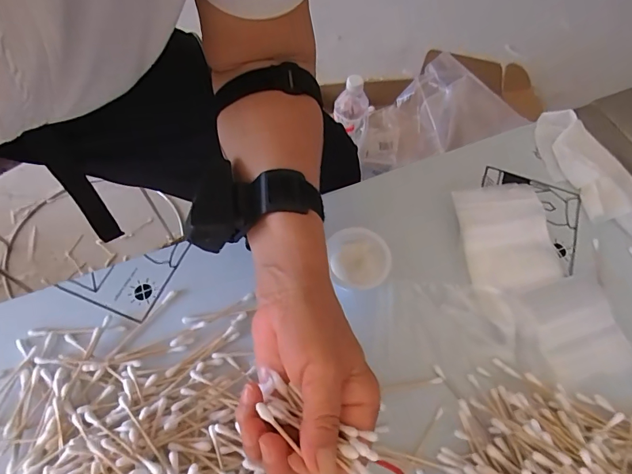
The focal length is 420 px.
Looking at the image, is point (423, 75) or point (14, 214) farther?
point (423, 75)

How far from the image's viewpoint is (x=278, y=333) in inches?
10.28

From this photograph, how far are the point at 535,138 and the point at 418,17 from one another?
3.567 feet

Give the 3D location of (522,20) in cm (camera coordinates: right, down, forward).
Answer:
(59.1, -61.7, 120.8)

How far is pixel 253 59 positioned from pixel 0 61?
0.174 metres

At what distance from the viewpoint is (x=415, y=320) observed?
0.341 m

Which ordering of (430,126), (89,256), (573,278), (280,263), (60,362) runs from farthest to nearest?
(430,126)
(89,256)
(573,278)
(60,362)
(280,263)

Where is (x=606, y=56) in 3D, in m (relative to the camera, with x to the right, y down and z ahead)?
(0.722, -0.448, 1.050)

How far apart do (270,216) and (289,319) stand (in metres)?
0.079

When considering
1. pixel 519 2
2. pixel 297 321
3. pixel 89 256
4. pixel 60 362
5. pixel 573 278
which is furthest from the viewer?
pixel 519 2

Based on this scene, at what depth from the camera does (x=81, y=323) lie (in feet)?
1.098

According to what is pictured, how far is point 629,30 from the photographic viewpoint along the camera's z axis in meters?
1.027

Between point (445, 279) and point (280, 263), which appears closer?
point (280, 263)

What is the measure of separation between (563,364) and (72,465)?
1.147ft

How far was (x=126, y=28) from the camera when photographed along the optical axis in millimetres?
256

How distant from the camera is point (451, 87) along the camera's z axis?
3.128ft

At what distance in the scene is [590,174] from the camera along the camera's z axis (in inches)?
15.48

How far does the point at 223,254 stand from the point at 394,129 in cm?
73.0

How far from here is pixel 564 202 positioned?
1.308ft

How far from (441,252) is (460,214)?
4.0cm

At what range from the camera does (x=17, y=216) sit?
877 millimetres

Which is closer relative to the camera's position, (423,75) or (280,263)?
(280,263)

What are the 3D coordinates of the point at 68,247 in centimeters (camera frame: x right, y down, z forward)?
(-49.6, 2.1, 84.9)
